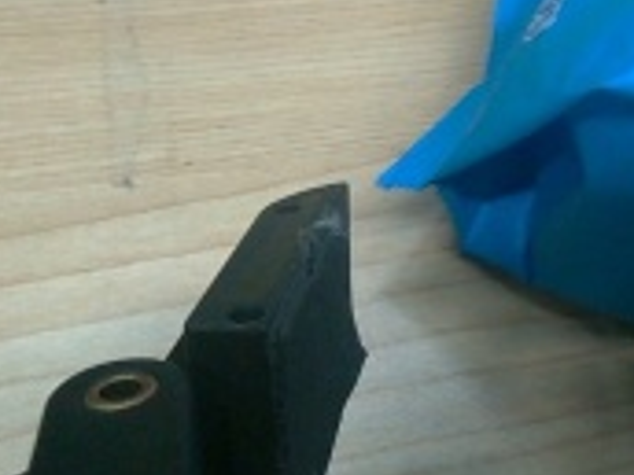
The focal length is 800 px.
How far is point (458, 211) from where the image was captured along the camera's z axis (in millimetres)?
136

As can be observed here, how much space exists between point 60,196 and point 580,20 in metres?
0.107

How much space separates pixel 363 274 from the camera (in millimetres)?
149

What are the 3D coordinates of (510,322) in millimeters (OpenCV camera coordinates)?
(35, 15, 141)

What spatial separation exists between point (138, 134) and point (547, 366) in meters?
0.095

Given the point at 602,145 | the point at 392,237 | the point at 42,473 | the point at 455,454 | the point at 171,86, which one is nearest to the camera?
the point at 42,473

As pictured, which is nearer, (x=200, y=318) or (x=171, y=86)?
(x=200, y=318)

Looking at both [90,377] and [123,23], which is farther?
[123,23]

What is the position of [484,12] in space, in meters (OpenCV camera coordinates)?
(0.039, -0.053, 0.182)

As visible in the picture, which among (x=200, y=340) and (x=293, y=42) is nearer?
(x=200, y=340)

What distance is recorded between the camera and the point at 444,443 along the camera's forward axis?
0.429ft

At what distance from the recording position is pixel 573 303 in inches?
5.57

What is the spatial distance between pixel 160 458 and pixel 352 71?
0.125 m

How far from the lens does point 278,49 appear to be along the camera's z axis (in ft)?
0.594

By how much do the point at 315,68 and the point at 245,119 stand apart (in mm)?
20

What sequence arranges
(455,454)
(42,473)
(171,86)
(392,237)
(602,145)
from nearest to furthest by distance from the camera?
(42,473), (602,145), (455,454), (392,237), (171,86)

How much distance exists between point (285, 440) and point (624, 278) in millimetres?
61

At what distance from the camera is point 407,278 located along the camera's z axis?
148mm

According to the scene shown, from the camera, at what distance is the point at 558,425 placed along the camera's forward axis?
13.0 cm

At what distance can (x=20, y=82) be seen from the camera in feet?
0.597

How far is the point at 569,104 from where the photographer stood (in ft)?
0.315

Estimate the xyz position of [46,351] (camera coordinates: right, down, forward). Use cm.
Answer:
(-4.6, 2.0, 14.8)

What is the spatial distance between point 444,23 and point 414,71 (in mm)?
17
